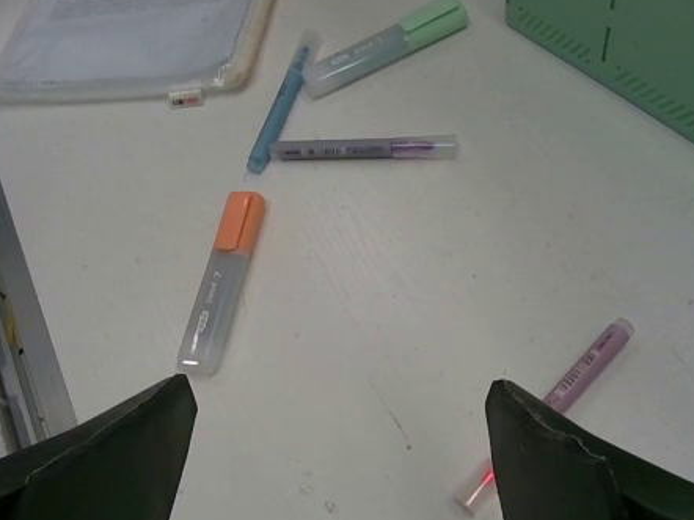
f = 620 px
Question: How long is the orange marker seen at x=201, y=349 from one end to the other? Reply in plain English.
Answer: It's about 11.4 cm long.

Question: Depth reading at the orange marker seen at x=201, y=349? Reply in plain English.
Answer: Roughly 34.6 cm.

Question: In the real world, how wide is the orange marker seen at x=201, y=349? Reply in plain English.
Answer: Maybe 2.3 cm.

